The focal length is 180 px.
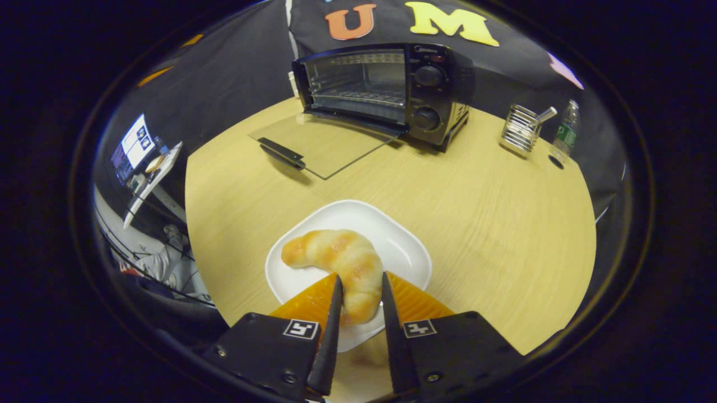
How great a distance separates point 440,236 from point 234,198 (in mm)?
329

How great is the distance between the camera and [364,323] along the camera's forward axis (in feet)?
0.406

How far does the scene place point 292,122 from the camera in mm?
427

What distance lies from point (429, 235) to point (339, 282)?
0.115 meters

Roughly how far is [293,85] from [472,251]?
859 millimetres

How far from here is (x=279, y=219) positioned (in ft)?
0.743

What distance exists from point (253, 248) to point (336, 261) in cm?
13.4

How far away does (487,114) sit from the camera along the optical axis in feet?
1.294

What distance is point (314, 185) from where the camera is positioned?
260mm

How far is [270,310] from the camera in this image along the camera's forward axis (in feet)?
0.480

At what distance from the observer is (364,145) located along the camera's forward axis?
310 millimetres

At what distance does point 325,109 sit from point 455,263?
425 millimetres

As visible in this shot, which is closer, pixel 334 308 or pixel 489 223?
pixel 334 308

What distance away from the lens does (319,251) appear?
0.152 m

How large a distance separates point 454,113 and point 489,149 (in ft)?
0.441

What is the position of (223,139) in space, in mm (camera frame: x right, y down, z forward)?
(-510, -279, 472)

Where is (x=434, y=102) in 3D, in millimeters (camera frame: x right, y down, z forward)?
(108, -171, 203)

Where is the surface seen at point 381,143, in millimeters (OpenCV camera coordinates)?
(39, -132, 313)

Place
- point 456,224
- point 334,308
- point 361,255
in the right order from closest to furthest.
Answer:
point 334,308
point 361,255
point 456,224

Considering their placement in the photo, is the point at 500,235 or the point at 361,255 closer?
the point at 361,255

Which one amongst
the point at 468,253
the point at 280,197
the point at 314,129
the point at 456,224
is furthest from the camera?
the point at 314,129

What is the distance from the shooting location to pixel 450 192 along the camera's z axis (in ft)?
0.739

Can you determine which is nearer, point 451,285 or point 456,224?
point 451,285
